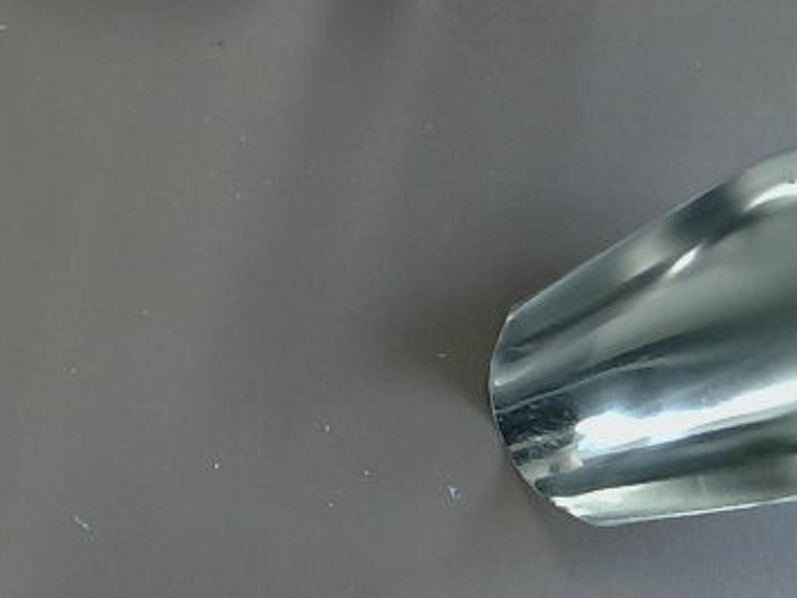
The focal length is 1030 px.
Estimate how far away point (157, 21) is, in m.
0.361
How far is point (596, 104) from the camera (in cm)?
34.6
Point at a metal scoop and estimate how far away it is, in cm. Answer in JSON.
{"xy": [762, 341], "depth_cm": 30.7}
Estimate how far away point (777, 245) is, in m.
0.307
